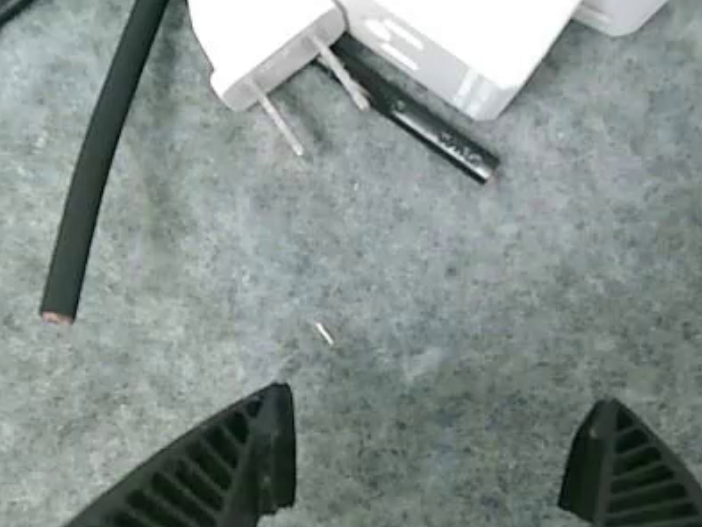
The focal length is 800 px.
[request] what depth is the surface at (273, 210) at
[1] 86 mm [2] 142 mm
[reply] 2
[request] How far into the scene is the surface at (202, 397), counting from the camera?
[1] 200 mm [2] 138 mm [3] 95 mm [4] 290 mm
[reply] 2
[request] how far is the surface at (143, 387) from the surface at (325, 145) in real life
[1] 27 mm [2] 53 mm [3] 13 mm
[reply] 2
[request] What is the direct line distance between the surface at (202, 397) and the surface at (116, 435)?
[1] 32 mm [2] 16 mm [3] 65 mm
[reply] 2
[request] From where this photo was taken, how far away is the surface at (325, 145)?
[1] 387 mm [2] 88 mm [3] 236 mm [4] 144 mm
[reply] 4
[request] How far is the surface at (116, 435) from where the picture was taken?
[1] 293 mm [2] 137 mm
[reply] 2
[request] How far does the camera sit from the surface at (143, 387)?
[1] 138 mm [2] 204 mm
[reply] 1
[request] What is the distance between the surface at (612, 253) and the surface at (357, 27), measured point to point?
[1] 21 mm [2] 59 mm [3] 35 mm [4] 100 mm
[reply] 2
